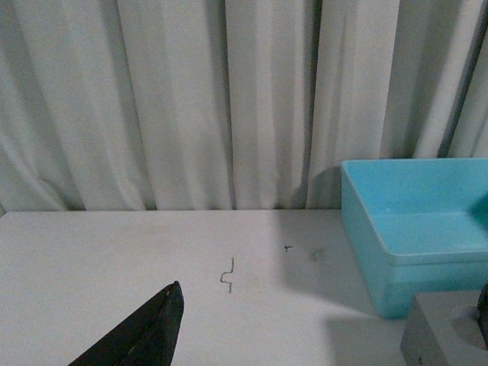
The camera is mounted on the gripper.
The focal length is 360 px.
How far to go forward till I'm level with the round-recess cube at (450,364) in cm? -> 10.8
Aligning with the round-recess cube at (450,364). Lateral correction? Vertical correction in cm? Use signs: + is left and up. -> [-11.7, -17.7]
